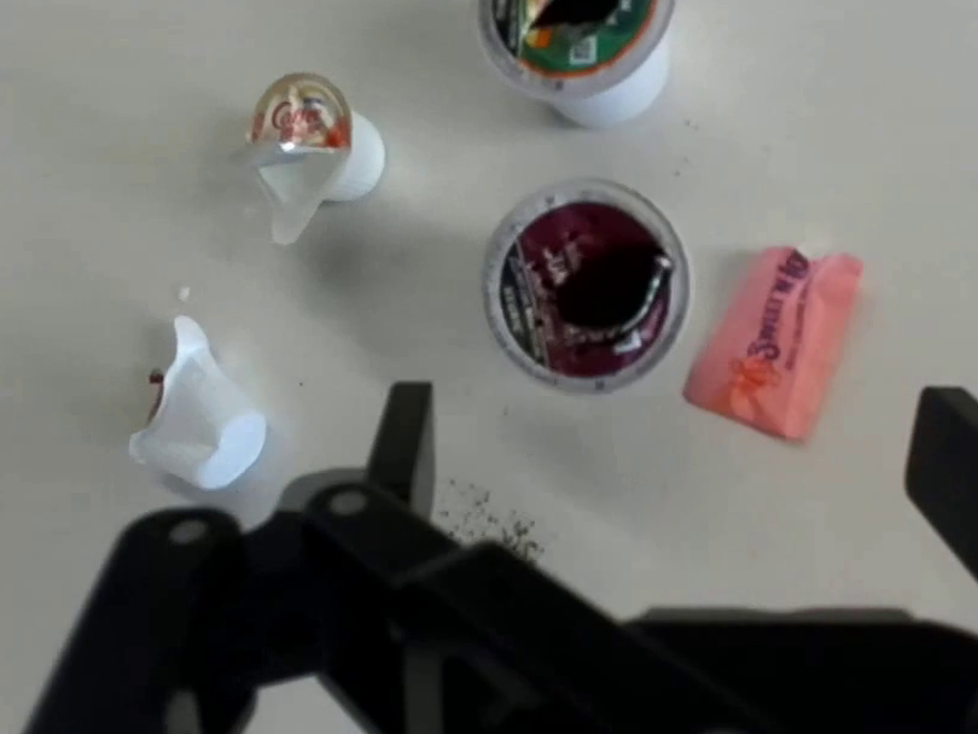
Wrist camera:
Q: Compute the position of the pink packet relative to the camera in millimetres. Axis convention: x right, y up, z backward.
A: (69, -4, -225)
